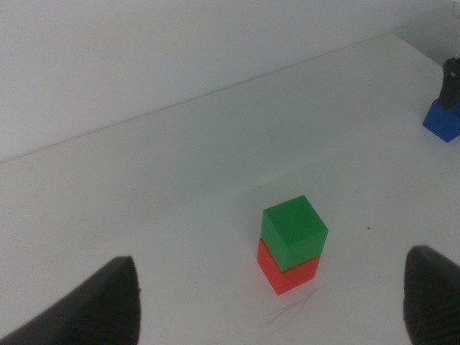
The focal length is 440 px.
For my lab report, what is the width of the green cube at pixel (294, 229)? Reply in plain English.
About 68mm across.
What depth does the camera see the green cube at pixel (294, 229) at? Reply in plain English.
440mm, roughly.
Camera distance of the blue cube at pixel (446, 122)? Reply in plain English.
The camera is 676mm from the blue cube at pixel (446, 122).
